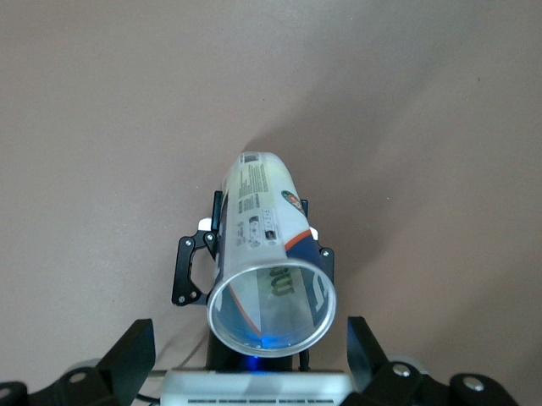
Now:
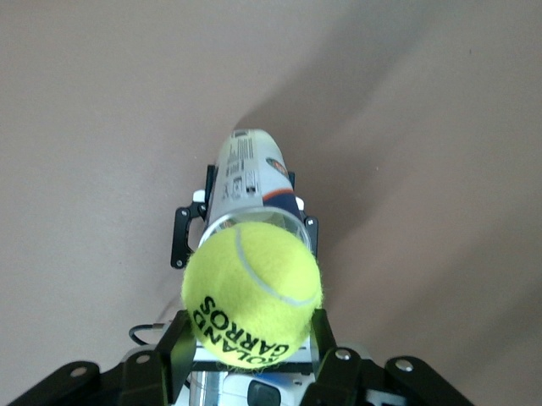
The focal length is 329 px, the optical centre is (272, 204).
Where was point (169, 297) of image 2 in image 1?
[168, 337]
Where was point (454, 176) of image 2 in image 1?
[471, 205]
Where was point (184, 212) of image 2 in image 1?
[188, 242]
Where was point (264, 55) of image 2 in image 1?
[271, 81]
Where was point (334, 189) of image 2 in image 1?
[345, 220]
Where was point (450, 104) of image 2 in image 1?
[463, 130]
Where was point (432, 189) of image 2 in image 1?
[448, 220]
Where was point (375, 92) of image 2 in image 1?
[386, 119]
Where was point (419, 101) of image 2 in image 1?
[432, 127]
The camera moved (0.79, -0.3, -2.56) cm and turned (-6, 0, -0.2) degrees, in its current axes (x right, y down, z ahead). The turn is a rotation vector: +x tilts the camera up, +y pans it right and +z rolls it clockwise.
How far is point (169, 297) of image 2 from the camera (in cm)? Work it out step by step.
In image 1: (168, 337)
Lens distortion: small
With the camera's turn undone = (168, 337) rotated by (6, 0, 0.2) degrees = (171, 298)
Shift in x = 171 - 169 = 2 px, too small to triangulate
Depth ~ 47.5 cm
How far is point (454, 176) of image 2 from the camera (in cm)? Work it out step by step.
In image 1: (471, 205)
Lens distortion: small
With the camera's turn undone = (471, 205) rotated by (6, 0, 0.2) degrees = (472, 171)
Shift in x = 472 - 454 = 18 px
Pixels from centre = 472 - 272 = 200 px
Depth = (focal length * move right - pixels from centre * move ahead) / shift = (329 * 0.79 - 200 * (-2.56)) / 18 = (259.91 - (-512)) / 18 = 771.91 / 18 = 42.9 cm
